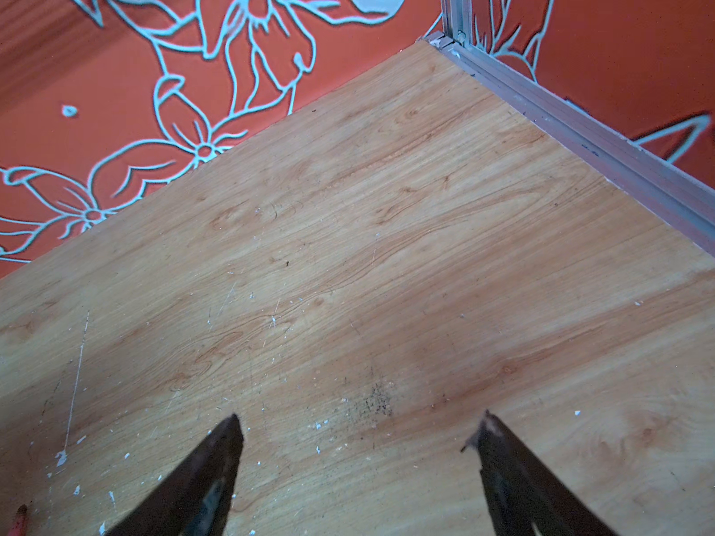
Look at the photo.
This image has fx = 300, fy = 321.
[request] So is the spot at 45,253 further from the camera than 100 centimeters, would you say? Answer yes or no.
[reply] no
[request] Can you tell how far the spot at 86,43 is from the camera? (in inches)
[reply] Around 15.1 inches.
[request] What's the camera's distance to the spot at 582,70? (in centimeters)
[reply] I'd say 31.6 centimeters.
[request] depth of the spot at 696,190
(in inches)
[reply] The spot at 696,190 sits about 9.8 inches away.
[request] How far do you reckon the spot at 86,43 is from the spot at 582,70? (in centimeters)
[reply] Best guess: 60.1 centimeters.
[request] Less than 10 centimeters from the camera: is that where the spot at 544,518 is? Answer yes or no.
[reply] yes
